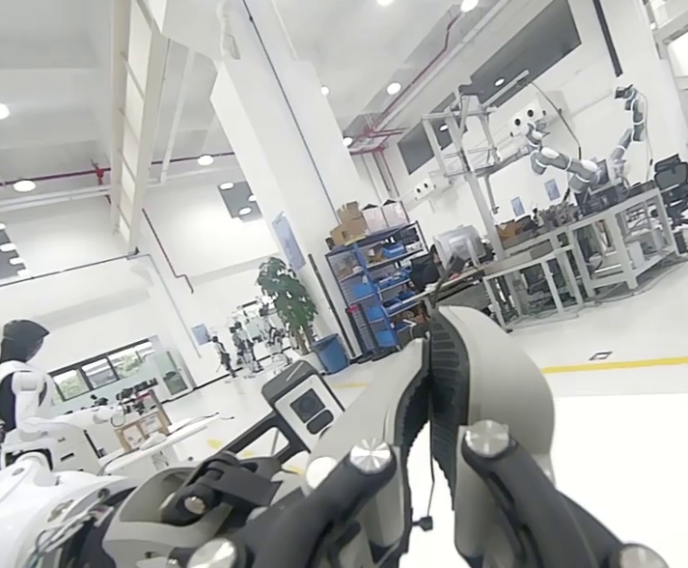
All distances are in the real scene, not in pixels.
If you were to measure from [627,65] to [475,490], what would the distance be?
23.805 ft

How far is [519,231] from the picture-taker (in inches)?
169.94

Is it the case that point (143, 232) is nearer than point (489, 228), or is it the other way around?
point (489, 228)

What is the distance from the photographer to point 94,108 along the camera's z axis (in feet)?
22.379

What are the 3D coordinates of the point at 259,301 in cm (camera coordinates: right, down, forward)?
(-121.5, 33.6, 701.8)

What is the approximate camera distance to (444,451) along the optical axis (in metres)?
0.102

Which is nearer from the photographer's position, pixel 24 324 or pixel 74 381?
pixel 24 324

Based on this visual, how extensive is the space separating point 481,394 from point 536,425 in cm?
1.5

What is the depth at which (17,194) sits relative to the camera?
7566mm

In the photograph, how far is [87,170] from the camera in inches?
315.58

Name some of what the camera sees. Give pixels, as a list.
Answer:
- zip tie (430,483)

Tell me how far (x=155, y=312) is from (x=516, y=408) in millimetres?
8157

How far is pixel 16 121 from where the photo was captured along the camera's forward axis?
6529 mm

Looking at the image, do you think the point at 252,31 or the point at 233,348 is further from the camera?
the point at 233,348

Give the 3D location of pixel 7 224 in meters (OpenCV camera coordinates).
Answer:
(-4.652, -0.738, 7.408)

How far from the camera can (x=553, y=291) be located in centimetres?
371.8

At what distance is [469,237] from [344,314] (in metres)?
1.613

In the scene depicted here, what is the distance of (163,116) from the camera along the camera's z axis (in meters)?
6.856
